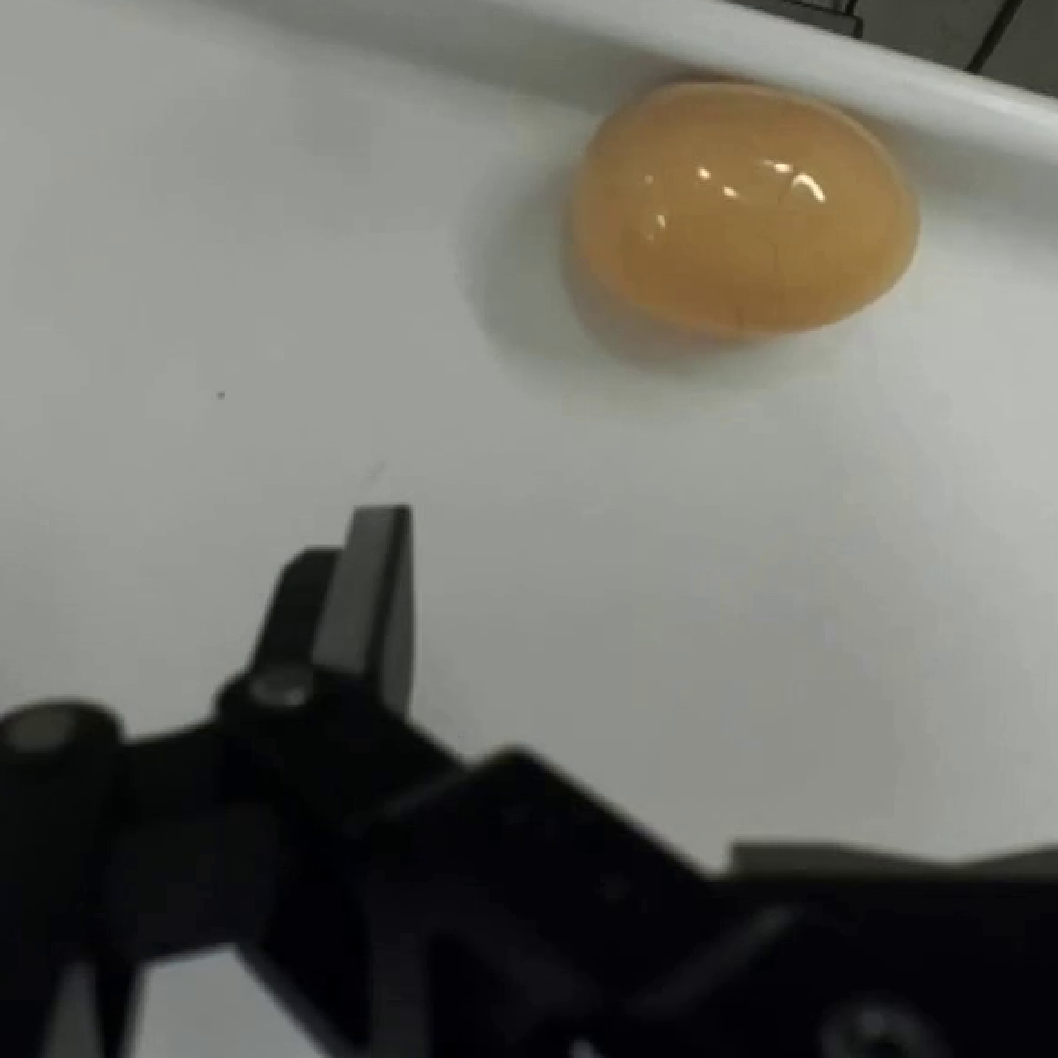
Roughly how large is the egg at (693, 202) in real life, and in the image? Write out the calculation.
True span ≈ 6.6 cm
Opposite edges: (574, 179), (914, 247)
Apparent span = sqrt((914 - 574)^2 + (247 - 179)^2) = 347 px
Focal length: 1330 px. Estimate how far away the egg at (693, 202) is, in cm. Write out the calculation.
Depth = focal length * true span / apparent span = 1330 * 6.6 / 347 = 25.3 cm
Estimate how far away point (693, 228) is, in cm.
24.4
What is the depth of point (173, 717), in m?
0.271
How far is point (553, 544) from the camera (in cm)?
27.9
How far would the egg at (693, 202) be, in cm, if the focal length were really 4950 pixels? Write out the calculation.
Depth = focal length * true span / apparent span = 4950 * 6.6 / 347 = 94.1 cm
